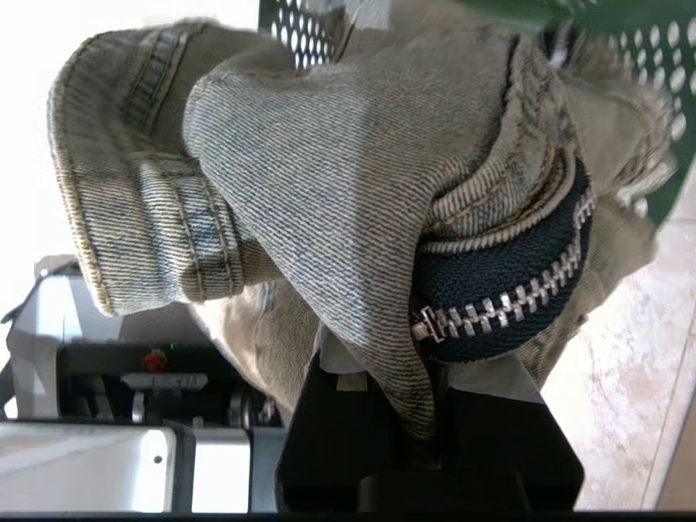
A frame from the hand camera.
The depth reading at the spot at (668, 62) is 43.6 cm.
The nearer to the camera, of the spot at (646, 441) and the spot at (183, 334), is the spot at (183, 334).
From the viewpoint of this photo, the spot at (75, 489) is 54.0 cm away.
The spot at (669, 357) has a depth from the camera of 79.9 cm.
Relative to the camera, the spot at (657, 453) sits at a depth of 86.8 cm.
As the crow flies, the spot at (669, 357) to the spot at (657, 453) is 20.9 cm.
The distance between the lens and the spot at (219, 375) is 62.5 cm.
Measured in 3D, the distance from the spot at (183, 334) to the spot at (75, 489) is 20.5 cm.
